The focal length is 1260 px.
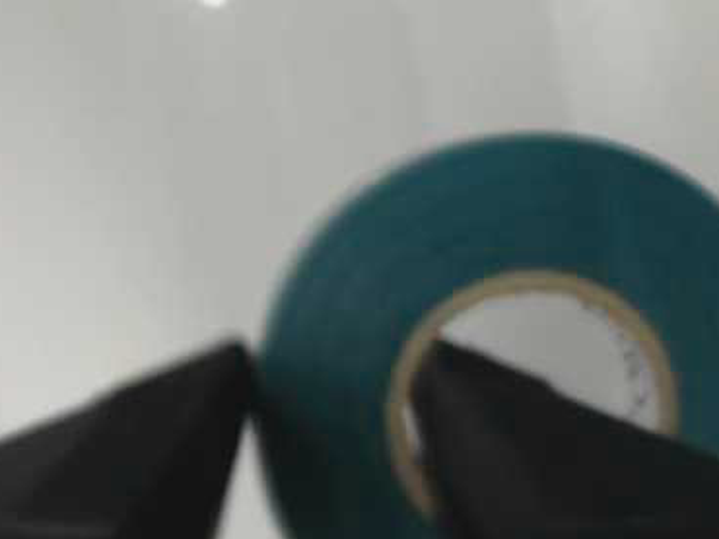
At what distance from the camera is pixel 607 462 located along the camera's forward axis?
102 millimetres

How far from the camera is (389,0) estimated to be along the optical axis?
0.802 ft

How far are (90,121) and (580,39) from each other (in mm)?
95

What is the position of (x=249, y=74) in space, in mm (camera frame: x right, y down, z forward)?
(-20, -36, 234)

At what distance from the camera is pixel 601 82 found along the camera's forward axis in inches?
9.68

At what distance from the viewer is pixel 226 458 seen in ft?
0.485

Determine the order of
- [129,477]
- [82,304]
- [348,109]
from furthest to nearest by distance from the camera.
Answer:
[348,109], [82,304], [129,477]

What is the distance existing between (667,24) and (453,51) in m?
0.041

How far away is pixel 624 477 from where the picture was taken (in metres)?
0.098

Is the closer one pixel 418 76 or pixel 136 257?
pixel 136 257

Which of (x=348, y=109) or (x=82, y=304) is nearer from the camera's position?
(x=82, y=304)

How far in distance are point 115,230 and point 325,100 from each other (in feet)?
0.153

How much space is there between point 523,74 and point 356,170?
4.0cm

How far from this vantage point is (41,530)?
0.087m

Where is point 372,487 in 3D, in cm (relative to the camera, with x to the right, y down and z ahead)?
(0.1, 2.5, 14.5)

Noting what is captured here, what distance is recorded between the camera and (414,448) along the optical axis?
14.6cm

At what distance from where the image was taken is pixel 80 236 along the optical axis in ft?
0.718

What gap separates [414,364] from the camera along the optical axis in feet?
0.478

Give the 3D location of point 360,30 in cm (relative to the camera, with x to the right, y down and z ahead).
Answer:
(0.0, -4.5, 24.2)

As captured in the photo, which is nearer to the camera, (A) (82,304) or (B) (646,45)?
(A) (82,304)

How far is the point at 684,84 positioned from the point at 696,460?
0.501 ft

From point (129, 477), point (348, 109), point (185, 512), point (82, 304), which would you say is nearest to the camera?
point (129, 477)

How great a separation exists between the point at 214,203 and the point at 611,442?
13.1 cm
